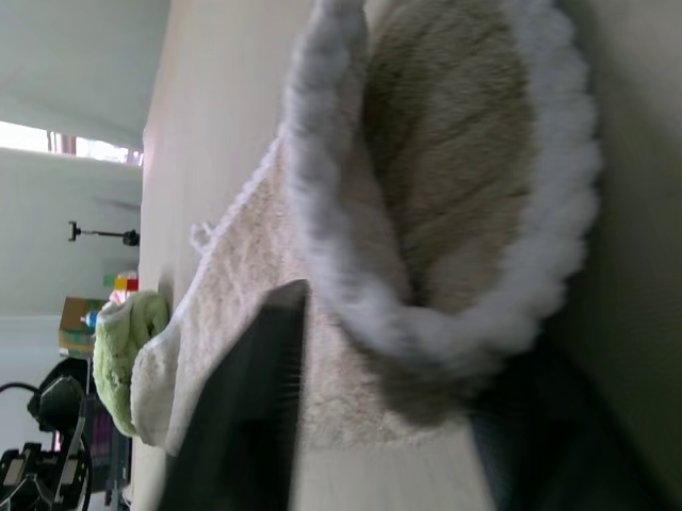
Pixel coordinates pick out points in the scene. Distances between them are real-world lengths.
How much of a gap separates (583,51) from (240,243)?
141mm

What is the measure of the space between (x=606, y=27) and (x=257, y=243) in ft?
0.417

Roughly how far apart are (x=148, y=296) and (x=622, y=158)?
1.579 feet

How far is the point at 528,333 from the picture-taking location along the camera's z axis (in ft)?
0.212

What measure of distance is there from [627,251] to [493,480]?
43 mm

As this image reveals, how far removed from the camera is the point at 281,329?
7.3 cm

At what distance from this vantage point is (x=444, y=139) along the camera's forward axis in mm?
89

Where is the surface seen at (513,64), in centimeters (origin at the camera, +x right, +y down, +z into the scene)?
(3.5, -3.8, 8.2)

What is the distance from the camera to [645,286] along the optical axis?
0.067 metres

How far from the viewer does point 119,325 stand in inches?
17.38

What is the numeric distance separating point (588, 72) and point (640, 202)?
26 millimetres

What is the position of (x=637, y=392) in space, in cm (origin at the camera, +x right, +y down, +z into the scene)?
(5.0, 2.3, 6.8)

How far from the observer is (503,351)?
2.53 inches

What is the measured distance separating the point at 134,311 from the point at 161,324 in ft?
0.104

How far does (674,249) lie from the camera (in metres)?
0.065

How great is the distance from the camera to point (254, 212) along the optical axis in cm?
17.1

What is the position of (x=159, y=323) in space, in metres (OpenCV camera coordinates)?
(-0.192, 0.074, 0.456)

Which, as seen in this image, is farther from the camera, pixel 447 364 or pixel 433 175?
pixel 433 175

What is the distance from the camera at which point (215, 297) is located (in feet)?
0.700
